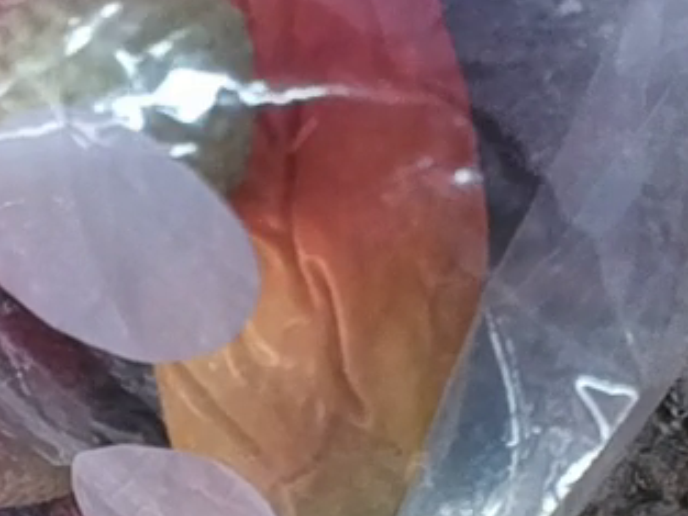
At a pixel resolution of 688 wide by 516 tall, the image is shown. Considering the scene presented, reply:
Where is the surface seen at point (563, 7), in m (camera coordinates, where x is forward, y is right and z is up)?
(0.104, 0.033, 0.037)

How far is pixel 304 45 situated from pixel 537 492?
0.066 meters

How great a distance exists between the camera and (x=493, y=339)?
95 mm

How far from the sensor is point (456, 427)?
3.71 inches

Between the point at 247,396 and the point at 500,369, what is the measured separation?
0.107ft

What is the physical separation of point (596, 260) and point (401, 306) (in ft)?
0.100

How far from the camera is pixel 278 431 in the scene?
0.295 feet

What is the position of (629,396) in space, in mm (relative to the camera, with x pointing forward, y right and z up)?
(98, 40, -19)

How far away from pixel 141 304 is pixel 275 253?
18 mm

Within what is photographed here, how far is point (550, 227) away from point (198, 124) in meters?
0.049

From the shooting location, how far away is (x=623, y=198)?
0.098 m

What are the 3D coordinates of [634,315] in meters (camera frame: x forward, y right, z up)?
(0.097, 0.040, -0.008)

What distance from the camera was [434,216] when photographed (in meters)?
0.087

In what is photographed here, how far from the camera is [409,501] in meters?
0.094

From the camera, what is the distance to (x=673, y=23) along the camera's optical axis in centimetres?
9.7

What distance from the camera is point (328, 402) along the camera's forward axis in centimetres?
8.8

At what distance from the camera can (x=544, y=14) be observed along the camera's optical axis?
0.105 meters
